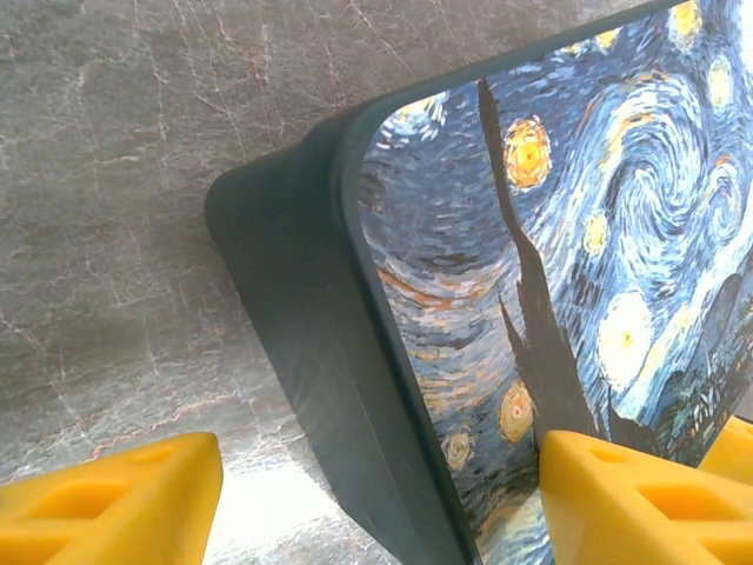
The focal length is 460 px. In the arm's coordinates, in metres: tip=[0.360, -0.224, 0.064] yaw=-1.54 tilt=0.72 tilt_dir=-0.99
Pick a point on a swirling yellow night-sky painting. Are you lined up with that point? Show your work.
Swirling yellow night-sky painting: pixel (620, 341)
Going straight down, the gripper lands at: (376, 454)
Gap right in the image ≈ 0.054 m
Gap up in the image ≈ 0.018 m
Image right, in the arm's axes = (cos(yaw), sin(yaw)) = (cos(-1.54), sin(-1.54)) = (0.031, -1.000)
Image up, in the arm's axes = (-sin(yaw), cos(yaw)) = (1.000, 0.031)
Move = gap right * image right + gap up * image up = 0.054 * (0.031, -1.000) + 0.018 * (1.000, 0.031) = (0.020, -0.053) m
Goal = tip + move = (0.360, -0.224) + (0.020, -0.053) = (0.380, -0.277) m
Distance to move = sqrt(0.020^2 + (-0.053)^2) = 0.057 m
Lined up (within 0.02 m)? 0.057 >= 0.02, so no
